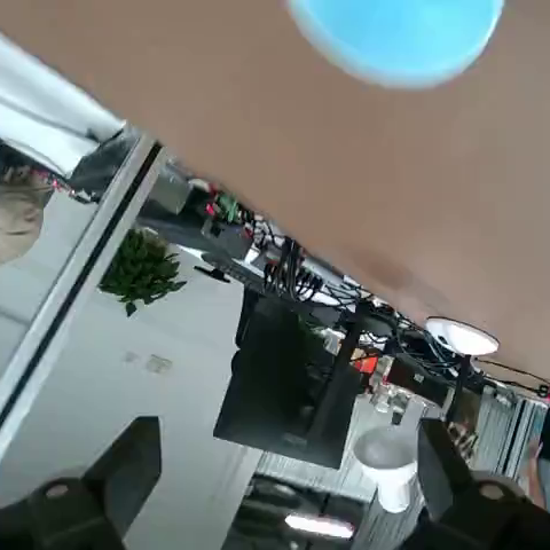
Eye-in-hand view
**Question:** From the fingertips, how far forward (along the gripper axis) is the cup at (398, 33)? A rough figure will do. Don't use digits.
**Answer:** nine centimetres

